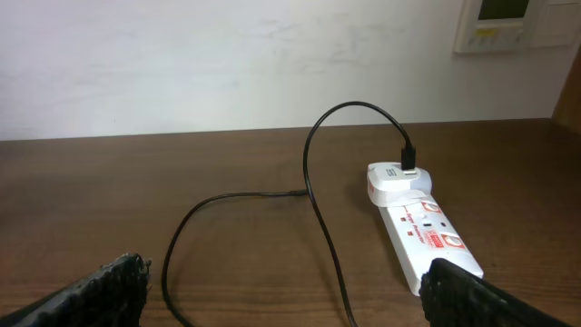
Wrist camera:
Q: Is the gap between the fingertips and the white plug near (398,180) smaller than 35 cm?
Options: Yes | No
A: Yes
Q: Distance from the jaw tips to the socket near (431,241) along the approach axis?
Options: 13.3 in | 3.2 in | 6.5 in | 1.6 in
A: 6.5 in
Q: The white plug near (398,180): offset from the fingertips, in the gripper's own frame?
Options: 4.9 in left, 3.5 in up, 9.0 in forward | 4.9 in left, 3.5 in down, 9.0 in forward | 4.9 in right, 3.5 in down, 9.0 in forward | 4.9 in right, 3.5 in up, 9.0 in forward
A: 4.9 in right, 3.5 in down, 9.0 in forward
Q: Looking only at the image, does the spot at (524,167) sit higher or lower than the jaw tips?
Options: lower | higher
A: higher
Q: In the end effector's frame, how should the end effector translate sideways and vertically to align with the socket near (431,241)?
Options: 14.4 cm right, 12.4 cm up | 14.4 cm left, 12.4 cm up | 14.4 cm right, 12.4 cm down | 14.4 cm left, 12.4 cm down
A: 14.4 cm right, 12.4 cm down
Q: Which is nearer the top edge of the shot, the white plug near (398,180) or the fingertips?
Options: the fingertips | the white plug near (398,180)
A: the white plug near (398,180)
